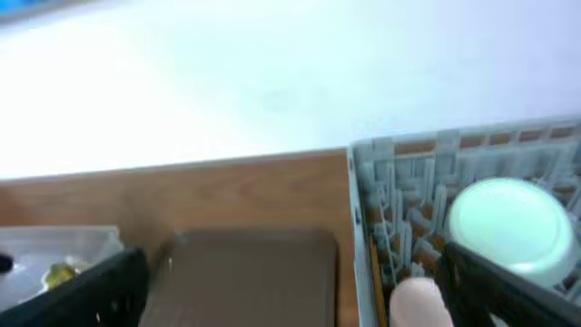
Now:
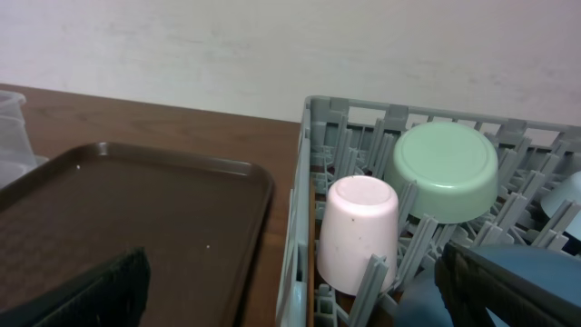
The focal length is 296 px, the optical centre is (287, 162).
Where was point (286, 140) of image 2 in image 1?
[337, 176]
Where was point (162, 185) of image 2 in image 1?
[240, 267]
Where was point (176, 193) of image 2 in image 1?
[254, 275]
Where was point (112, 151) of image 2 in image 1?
[190, 237]
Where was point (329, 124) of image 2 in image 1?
[376, 163]
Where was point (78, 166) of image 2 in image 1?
[170, 260]
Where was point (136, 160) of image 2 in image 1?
[212, 240]
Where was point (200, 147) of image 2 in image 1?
[260, 209]
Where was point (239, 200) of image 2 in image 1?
[309, 271]
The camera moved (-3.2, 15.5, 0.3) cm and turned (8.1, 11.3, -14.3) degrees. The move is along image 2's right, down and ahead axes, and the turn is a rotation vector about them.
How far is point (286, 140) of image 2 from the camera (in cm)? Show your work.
In image 1: (337, 176)
Lens distortion: small
With the camera's turn undone = (337, 176) rotated by (-8.1, -11.3, 14.3) degrees = (269, 223)
Disparity in y = 223 − 140 = 83 px
Pixels from centre = 223 − 162 = 61 px
Depth = (focal length × move down − pixels from centre × move ahead) / disparity = (296 × 15.5 − 61 × 0.3) / 83 = (4588 − 18.3) / 83 = 4569.7 / 83 = 55.1 cm
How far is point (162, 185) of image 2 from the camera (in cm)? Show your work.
In image 1: (240, 267)
Lens distortion: small
With the camera's turn undone = (240, 267) rotated by (-8.1, -11.3, 14.3) degrees = (139, 300)
Disparity in y = 300 − 185 = 115 px
Pixels from centre = 300 − 162 = 138 px
Depth = (focal length × move down − pixels from centre × move ahead) / disparity = (296 × 15.5 − 138 × 0.3) / 115 = (4588 − 41.4) / 115 = 4546.6 / 115 = 39.5 cm
